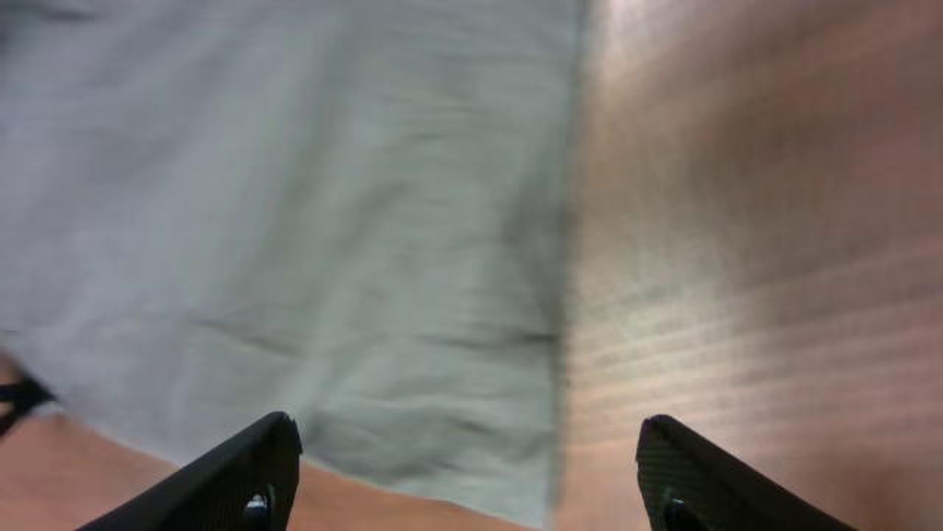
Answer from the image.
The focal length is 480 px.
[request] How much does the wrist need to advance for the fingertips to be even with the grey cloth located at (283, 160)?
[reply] 13.1cm
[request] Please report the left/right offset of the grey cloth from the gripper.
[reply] left 7.9cm
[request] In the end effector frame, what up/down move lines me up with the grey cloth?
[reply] up 2.7cm
